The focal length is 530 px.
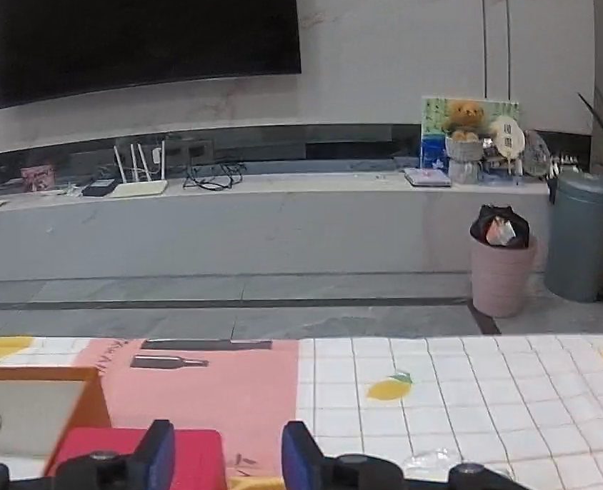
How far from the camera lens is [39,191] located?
6.596 feet

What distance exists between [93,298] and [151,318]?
295 mm

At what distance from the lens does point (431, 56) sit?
1.859 m

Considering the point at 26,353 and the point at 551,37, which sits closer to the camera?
the point at 26,353

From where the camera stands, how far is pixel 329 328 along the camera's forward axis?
5.096 ft

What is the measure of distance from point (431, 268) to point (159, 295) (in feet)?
3.112

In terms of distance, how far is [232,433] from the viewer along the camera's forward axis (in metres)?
0.520

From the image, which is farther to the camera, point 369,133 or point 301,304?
point 369,133

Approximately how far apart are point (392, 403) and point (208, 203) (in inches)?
52.76

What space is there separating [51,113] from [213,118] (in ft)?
2.171

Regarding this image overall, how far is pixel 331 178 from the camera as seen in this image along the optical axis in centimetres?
191.6

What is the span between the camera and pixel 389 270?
73.57 inches

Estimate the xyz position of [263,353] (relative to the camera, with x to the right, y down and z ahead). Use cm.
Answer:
(-4.6, 13.6, 66.1)

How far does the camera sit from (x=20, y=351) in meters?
0.667

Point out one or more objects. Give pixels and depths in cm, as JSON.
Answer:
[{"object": "lemon-print tablecloth", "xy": [488, 396], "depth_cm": 56.9}]

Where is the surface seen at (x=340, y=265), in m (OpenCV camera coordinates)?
(0.135, 0.069, 1.867)

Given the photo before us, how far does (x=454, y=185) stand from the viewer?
1828 millimetres
